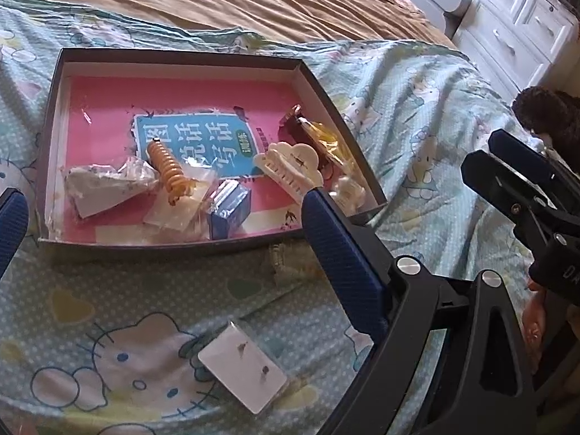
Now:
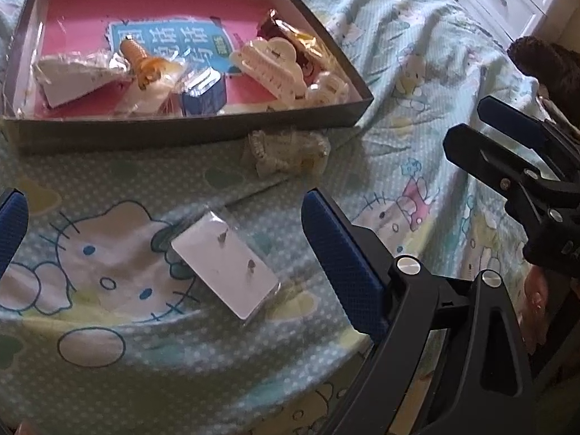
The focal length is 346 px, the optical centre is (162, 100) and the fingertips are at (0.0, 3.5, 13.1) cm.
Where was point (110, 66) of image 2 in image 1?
[139, 178]
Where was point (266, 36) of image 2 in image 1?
[290, 140]
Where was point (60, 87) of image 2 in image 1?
[91, 200]
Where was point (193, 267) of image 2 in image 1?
[214, 373]
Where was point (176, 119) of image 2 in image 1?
[204, 243]
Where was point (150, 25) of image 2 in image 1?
[175, 119]
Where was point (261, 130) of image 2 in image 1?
[281, 243]
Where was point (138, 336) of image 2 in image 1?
[166, 429]
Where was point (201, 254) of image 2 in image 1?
[222, 363]
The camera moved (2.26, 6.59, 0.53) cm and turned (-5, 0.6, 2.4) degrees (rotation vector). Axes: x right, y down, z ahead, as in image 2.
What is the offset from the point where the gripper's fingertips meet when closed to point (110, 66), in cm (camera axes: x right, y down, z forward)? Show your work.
Match in image 1: (139, 178)
Lens distortion: small
With the camera's turn undone = (139, 178) rotated by (5, -0.6, -2.4) degrees = (138, 148)
Shift in y = 148 - 66 = 82 px
Pixels from centre = 148 - 100 = 48 px
Depth = (focal length · move down - pixels from centre · move ahead) / shift = (346 · 6.59 - 48 · 0.53) / 82 = (2280.14 - 25.44) / 82 = 2254.7 / 82 = 27.5 cm
Right of the camera = (x - centre x) · depth / focal length = (110 - 162) · 27.5 / 346 = -4.1 cm
Down from the camera = (y - centre y) · depth / focal length = (66 - 100) · 27.5 / 346 = -2.7 cm
Offset = (right, down, depth) - fingertips = (-4.1, -2.7, 27.5) - (0.0, 3.5, 13.1) = (-4.1, -6.2, 14.4) cm
Between the fingers? no
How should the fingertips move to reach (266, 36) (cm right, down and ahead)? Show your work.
Match in image 1: (290, 140)
Lens distortion: small
With the camera's turn undone = (290, 140) rotated by (5, -0.6, -2.4) degrees = (286, 104)
Shift in y = 104 - 36 = 68 px
Pixels from centre = 104 - 100 = 4 px
Depth = (focal length · move down - pixels from centre · move ahead) / shift = (346 · 6.59 - 4 · 0.53) / 68 = (2280.14 - 2.12) / 68 = 2278.02 / 68 = 33.5 cm
Right of the camera ≈ 10.5 cm
Down from the camera ≈ -6.4 cm
Offset = (right, down, depth) - fingertips = (10.5, -6.4, 33.5) - (0.0, 3.5, 13.1) = (10.5, -9.9, 20.4) cm
Between the fingers? no
